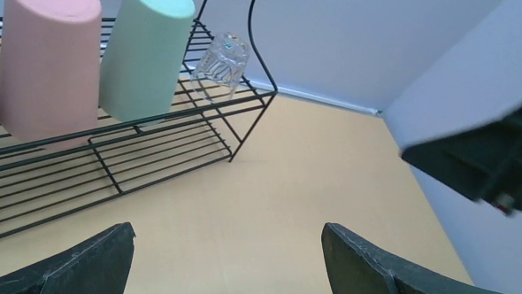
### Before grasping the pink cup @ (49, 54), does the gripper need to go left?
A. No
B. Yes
B. Yes

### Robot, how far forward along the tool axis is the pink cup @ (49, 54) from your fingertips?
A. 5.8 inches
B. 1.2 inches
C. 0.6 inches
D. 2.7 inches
A. 5.8 inches

